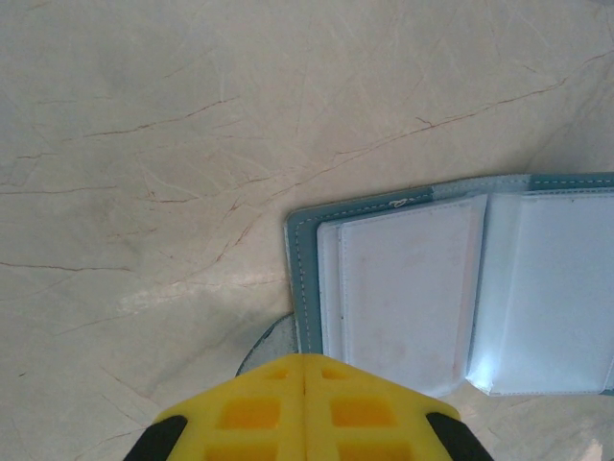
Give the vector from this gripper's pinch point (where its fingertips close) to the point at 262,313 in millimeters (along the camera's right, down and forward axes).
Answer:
(-15, -5, 48)

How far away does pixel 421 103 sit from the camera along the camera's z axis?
0.429ft

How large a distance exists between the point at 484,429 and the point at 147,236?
0.214m

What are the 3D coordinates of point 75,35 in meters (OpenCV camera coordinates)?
(-0.057, -0.050, 0.095)

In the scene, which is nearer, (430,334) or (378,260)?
(378,260)

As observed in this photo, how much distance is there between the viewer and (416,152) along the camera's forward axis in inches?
5.40

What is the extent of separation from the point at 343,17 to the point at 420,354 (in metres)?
0.131

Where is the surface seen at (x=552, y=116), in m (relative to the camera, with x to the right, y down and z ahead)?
(0.101, -0.046, 0.150)

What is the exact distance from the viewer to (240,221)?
12.5cm

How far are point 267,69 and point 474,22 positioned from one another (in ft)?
0.243

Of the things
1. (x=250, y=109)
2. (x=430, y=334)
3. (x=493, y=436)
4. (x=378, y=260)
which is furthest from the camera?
(x=493, y=436)

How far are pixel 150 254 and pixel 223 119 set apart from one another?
4.8 cm

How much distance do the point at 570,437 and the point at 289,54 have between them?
29.8 centimetres

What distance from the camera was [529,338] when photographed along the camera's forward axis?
0.164m

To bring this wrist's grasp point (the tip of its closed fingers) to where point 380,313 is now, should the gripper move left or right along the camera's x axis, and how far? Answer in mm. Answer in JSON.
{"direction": "right", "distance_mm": 30}

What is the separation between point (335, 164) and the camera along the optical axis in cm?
12.9

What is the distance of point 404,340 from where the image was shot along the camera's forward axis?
0.504ft

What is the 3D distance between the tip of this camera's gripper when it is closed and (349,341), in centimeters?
5.7

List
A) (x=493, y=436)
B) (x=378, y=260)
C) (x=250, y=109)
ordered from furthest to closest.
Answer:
(x=493, y=436), (x=378, y=260), (x=250, y=109)

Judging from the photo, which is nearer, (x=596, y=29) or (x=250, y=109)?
(x=250, y=109)

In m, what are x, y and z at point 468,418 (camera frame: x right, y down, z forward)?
(0.092, 0.102, 0.205)

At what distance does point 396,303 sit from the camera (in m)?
0.146

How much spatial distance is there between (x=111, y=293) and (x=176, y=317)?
2.2cm

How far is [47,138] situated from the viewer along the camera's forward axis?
0.329ft

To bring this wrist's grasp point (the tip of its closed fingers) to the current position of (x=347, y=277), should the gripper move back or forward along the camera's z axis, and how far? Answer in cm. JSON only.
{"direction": "forward", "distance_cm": 4.3}

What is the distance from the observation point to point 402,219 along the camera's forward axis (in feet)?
0.438

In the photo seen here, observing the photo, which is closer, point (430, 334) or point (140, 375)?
point (140, 375)
